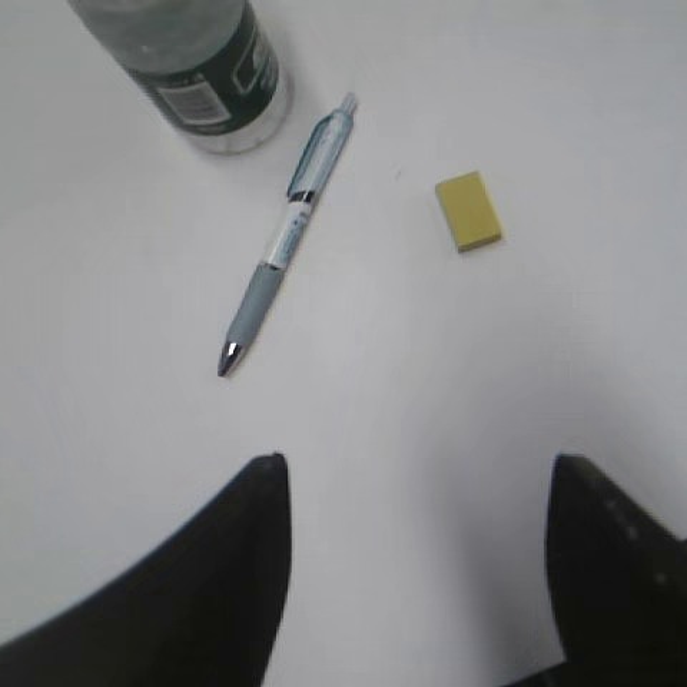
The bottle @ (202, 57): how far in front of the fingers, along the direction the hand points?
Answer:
Approximately 18.1 cm.
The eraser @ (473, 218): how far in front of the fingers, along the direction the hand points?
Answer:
Approximately 20.7 cm.
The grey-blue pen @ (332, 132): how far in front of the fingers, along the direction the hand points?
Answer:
Approximately 24.0 cm.
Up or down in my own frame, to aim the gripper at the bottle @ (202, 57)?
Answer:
You'd move up.
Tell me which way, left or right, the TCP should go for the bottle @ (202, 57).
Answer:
Left, that's it.
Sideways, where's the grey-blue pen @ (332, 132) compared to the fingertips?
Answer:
Approximately 3.6 cm to the left.
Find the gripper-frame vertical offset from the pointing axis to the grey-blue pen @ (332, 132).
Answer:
It's 3.6 cm up.
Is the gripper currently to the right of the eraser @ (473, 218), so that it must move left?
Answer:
No.
